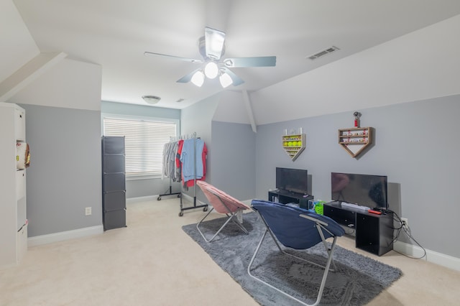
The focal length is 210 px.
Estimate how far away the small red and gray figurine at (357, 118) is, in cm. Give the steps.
Edges: (357, 111), (355, 127)
True size ≈ 23.8 cm
Size in pixels = √((357 − 355)² + (127 − 111)²) = 16 px
Distance = focal length × true size ÷ size in pixels = 210 × 23.8 ÷ 16 = 312.4 cm
